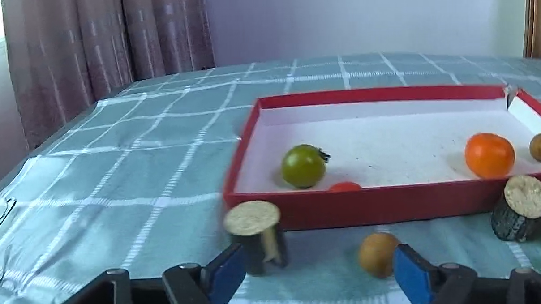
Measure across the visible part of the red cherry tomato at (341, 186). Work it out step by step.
Actual size ≈ 2.0 cm
Edges: (330, 186), (360, 186)
Size in the image = 360 − 330 = 30 px
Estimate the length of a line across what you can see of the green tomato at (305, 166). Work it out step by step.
Actual size ≈ 3.3 cm
Edges: (284, 156), (323, 175)
Size in the image = √((323 − 284)² + (175 − 156)²) = 43 px
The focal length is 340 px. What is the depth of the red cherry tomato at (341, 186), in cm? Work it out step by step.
Depth = focal length × actual size ÷ size in the image = 340 × 2.0 ÷ 30 = 22.7 cm
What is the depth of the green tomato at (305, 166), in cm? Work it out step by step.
Depth = focal length × actual size ÷ size in the image = 340 × 3.3 ÷ 43 = 26.1 cm
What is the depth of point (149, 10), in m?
0.90
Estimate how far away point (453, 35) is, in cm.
104.7
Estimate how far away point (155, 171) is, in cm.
30.9
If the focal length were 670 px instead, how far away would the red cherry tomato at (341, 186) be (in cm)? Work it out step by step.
Depth = focal length × actual size ÷ size in the image = 670 × 2.0 ÷ 30 = 44.7 cm
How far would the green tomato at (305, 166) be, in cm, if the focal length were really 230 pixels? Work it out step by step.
Depth = focal length × actual size ÷ size in the image = 230 × 3.3 ÷ 43 = 17.7 cm
